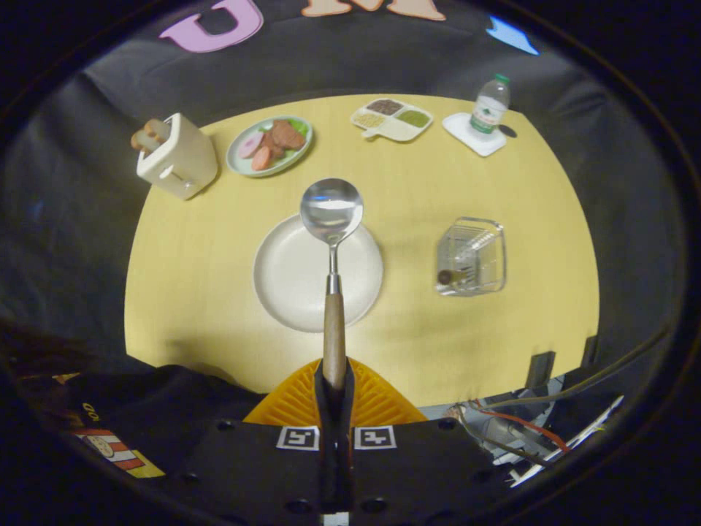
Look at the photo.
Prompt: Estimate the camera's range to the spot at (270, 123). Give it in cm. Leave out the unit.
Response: 46.9

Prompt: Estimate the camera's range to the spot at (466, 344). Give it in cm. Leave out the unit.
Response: 31.9

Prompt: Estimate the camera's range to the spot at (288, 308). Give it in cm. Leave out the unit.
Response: 35.8

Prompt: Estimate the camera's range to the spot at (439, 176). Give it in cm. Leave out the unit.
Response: 40.3

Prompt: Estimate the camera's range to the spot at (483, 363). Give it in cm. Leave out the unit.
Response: 30.6

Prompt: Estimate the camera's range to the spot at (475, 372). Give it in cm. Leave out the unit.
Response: 30.4

